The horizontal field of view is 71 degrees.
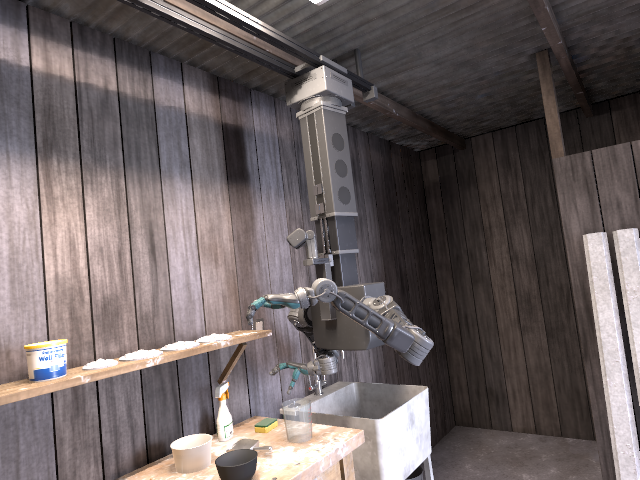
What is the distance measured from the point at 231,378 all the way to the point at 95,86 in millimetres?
1382

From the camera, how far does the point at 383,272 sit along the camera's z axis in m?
3.43

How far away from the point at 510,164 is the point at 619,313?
1.92 metres

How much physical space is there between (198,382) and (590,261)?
1.98m

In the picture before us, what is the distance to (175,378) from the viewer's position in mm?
1860

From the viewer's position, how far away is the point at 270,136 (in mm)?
2568

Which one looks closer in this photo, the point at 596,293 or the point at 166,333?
the point at 166,333

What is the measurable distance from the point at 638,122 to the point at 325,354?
297.2cm

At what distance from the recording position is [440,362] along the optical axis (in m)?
4.06

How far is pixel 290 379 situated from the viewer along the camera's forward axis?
2421mm

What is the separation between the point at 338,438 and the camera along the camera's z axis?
174.7 cm

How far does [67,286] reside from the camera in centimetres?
156.8

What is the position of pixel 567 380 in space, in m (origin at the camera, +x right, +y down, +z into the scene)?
(1.992, 1.131, 3.587)

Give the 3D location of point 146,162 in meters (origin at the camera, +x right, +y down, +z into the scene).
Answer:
(-0.736, -0.329, 1.891)

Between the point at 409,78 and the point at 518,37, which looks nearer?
the point at 518,37

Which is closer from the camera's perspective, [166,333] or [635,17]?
[166,333]

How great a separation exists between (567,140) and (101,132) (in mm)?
3409

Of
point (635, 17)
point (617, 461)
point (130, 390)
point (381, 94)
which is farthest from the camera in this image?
point (381, 94)

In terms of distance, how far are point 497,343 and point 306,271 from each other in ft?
7.14

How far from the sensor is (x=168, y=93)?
2.03 meters

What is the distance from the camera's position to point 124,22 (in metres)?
1.79

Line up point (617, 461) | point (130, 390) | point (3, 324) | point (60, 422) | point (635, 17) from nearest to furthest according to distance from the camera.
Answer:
point (3, 324), point (60, 422), point (130, 390), point (617, 461), point (635, 17)

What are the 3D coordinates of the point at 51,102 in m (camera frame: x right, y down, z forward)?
(-0.971, -0.497, 1.611)
